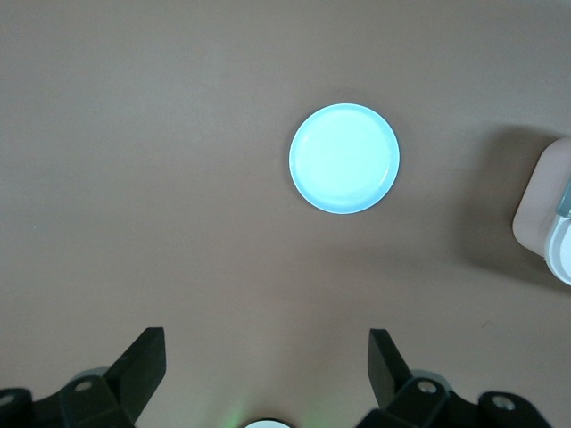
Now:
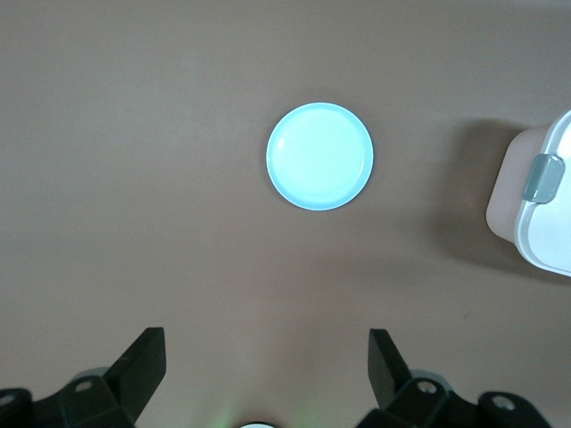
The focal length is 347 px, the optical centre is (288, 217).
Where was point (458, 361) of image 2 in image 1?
[473, 369]
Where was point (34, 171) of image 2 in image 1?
[55, 163]
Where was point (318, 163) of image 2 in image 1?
[342, 165]
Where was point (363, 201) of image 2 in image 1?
[386, 205]
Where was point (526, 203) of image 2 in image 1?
[560, 219]
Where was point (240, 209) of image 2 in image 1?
[260, 208]
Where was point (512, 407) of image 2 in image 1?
on the gripper
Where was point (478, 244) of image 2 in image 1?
[502, 254]
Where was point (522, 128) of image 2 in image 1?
[557, 136]
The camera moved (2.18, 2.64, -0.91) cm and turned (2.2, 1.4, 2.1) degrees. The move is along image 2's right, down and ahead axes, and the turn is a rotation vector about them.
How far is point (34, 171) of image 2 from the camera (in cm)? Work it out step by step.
In image 1: (55, 163)
Lens distortion: small
Without the rotation = (55, 163) rotated by (-2.2, -1.4, -2.1) degrees = (42, 185)
Parallax in y = 185 − 171 = 14 px
Pixels from centre = 185 − 217 = -32 px
Depth = (focal length × move down − pixels from centre × move ahead) ÷ parallax = (347 × 2.64 − (-32) × (-0.91)) ÷ 14 = (916.08 − 29.12) ÷ 14 = 886.96 ÷ 14 = 63.4 cm
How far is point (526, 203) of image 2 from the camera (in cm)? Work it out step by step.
In image 1: (560, 219)
Lens distortion: small
Without the rotation = (560, 219) rotated by (-2.2, -1.4, -2.1) degrees = (547, 223)
Parallax in x = 547 − 526 = 21 px
Pixels from centre = 547 − 288 = 259 px
Depth = (focal length × move right − pixels from centre × move ahead) ÷ parallax = (347 × 2.18 − 259 × (-0.91)) ÷ 21 = (756.46 − (-235.69)) ÷ 21 = 992.15 ÷ 21 = 47.2 cm
